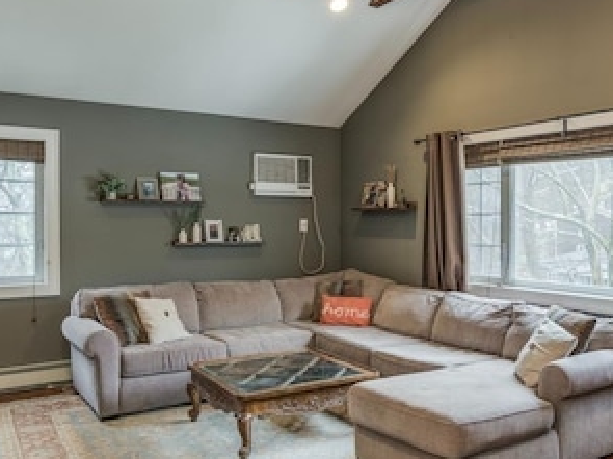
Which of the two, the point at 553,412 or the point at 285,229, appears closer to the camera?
the point at 553,412

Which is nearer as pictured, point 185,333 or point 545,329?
point 545,329

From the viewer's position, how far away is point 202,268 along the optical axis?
5.94 meters

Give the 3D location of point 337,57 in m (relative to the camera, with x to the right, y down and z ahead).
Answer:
(0.30, -1.52, 5.60)

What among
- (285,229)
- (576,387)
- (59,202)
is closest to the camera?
(576,387)

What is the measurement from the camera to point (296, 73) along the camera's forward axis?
5.67m

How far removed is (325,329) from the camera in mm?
5171

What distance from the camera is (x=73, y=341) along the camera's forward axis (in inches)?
187

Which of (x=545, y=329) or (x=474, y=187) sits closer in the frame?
(x=545, y=329)

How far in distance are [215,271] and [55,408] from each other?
71.8 inches

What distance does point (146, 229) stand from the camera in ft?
18.7

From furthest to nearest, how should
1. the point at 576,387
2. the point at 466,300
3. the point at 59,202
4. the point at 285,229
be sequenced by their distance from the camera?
the point at 285,229 → the point at 59,202 → the point at 466,300 → the point at 576,387

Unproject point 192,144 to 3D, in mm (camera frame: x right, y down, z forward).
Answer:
(-992, -760, 5876)

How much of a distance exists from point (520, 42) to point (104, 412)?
153 inches

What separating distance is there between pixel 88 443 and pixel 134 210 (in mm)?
2251

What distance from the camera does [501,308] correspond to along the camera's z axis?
13.8 ft

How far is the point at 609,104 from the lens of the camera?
3.85m

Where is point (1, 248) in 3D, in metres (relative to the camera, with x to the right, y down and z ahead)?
(-2.34, 0.15, 5.28)

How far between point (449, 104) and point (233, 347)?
104 inches

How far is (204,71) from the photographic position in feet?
17.7

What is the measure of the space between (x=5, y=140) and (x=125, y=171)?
0.89 metres

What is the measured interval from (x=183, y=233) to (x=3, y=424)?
208 centimetres

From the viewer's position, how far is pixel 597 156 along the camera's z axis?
13.2 feet
